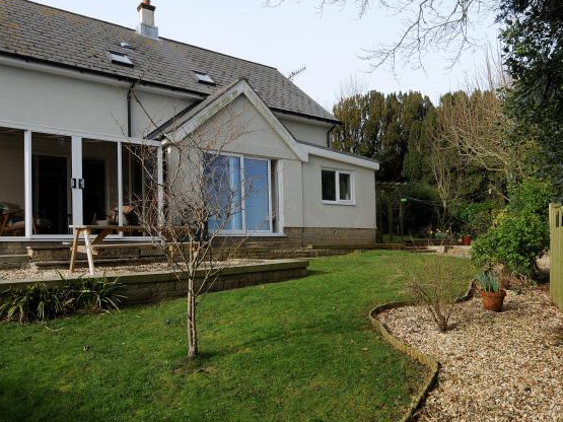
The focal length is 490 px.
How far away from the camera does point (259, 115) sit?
1478 centimetres

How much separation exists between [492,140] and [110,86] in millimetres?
13925

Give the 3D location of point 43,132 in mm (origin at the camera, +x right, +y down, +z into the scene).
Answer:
(-5112, -1686, 10568)

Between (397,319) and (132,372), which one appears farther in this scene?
(397,319)

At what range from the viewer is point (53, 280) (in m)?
6.72

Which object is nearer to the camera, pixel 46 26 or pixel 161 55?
pixel 46 26

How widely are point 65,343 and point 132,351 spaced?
841 mm

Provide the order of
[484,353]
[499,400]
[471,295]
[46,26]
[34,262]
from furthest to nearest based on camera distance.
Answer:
[46,26] > [34,262] > [471,295] > [484,353] > [499,400]

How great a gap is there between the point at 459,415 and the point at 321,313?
2670 millimetres

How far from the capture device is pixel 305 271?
32.6 feet

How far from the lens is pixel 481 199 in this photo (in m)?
23.1

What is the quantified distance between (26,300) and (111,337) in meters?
1.42

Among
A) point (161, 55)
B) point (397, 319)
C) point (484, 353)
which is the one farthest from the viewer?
point (161, 55)

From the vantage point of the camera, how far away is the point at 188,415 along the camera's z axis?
157 inches

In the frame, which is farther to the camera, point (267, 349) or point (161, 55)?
point (161, 55)

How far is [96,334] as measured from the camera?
5.85m

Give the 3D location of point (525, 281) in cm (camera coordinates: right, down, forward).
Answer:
(438, 126, 888)

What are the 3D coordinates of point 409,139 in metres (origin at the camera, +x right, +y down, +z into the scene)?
(7.17, -4.01, 27.70)

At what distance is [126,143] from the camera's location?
12.2 meters

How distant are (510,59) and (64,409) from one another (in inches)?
222

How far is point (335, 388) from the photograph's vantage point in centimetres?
436

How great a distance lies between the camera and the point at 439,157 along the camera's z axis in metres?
24.0

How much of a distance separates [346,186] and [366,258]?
16.7ft
